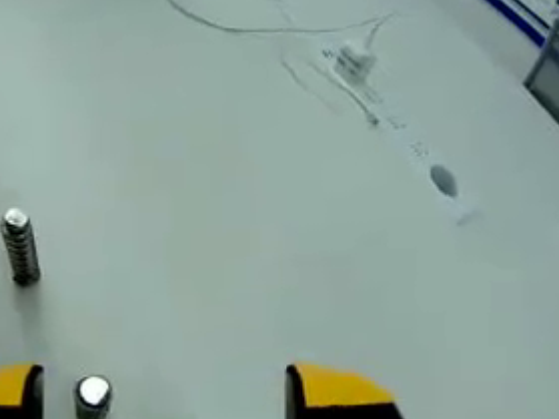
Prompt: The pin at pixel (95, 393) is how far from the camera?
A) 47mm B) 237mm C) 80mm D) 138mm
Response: D) 138mm

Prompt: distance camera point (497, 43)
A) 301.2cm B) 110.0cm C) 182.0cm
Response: C) 182.0cm

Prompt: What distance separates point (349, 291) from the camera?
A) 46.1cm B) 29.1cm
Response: B) 29.1cm

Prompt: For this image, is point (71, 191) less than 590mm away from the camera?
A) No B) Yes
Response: B) Yes

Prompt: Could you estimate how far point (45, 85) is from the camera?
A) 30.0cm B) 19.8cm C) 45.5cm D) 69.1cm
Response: A) 30.0cm

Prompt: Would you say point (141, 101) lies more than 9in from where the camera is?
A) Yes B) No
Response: A) Yes

